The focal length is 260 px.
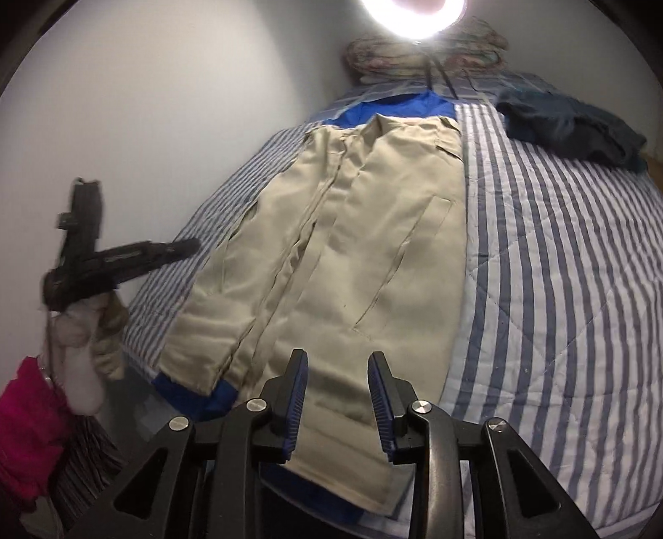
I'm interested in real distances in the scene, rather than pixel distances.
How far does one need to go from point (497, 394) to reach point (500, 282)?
0.321ft

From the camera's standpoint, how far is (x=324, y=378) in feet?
0.60

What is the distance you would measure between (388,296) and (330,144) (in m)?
0.31

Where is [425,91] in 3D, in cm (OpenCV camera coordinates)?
(24.9, -48.1, 54.1)

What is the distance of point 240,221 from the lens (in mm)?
348

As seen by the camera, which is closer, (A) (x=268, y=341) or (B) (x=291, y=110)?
(A) (x=268, y=341)

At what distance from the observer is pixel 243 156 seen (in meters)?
0.71

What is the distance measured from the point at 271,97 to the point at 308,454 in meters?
0.96

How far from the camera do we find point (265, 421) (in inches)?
2.75

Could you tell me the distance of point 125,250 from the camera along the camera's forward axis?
22.3 centimetres

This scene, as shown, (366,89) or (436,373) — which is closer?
(436,373)

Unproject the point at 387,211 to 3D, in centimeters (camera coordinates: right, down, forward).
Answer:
(6.3, -6.5, 28.2)

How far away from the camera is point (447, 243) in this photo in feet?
0.76

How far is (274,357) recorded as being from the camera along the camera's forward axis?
209 millimetres

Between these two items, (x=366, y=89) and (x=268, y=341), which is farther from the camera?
(x=366, y=89)

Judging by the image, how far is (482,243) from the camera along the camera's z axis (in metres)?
0.22

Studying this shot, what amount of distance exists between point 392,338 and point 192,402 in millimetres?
203
